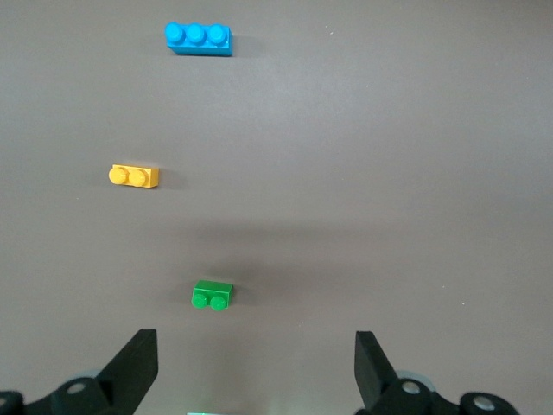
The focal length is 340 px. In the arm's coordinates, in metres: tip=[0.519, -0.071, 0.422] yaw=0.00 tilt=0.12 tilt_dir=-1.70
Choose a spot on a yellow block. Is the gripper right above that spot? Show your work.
Yellow block: at (134, 176)
Spot straight below the gripper: (277, 194)
Error right in the image ≈ -0.226 m
Error up in the image ≈ 0.041 m
Image right, in the arm's axes = (cos(yaw), sin(yaw)) = (cos(0.00), sin(0.00)) = (1.000, 0.000)
Image up, in the arm's axes = (-sin(yaw), cos(yaw)) = (0.000, 1.000)
Move = error right · image right + error up · image up = -0.226 · (1.000, 0.000) + 0.041 · (0.000, 1.000) = (-0.226, 0.041) m
Target = tip + move = (0.519, -0.071) + (-0.226, 0.041) = (0.293, -0.030) m
Length of the move = √((-0.226)² + 0.041²) = 0.230 m
Lined up (within 0.02 m)? 0.230 ≥ 0.02, so no
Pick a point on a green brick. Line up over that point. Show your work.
Green brick: at (212, 296)
Spot straight below the gripper: (277, 194)
Error right in the image ≈ -0.115 m
Error up in the image ≈ -0.168 m
Image right, in the arm's axes = (cos(yaw), sin(yaw)) = (cos(0.00), sin(0.00)) = (1.000, 0.000)
Image up, in the arm's axes = (-sin(yaw), cos(yaw)) = (0.000, 1.000)
Move = error right · image right + error up · image up = -0.115 · (1.000, 0.000) + (-0.168) · (0.000, 1.000) = (-0.115, -0.168) m
Target = tip + move = (0.519, -0.071) + (-0.115, -0.168) = (0.404, -0.239) m
Length of the move = √((-0.115)² + (-0.168)²) = 0.204 m
Lined up already (within 0.02 m)? 0.204 ≥ 0.02, so no
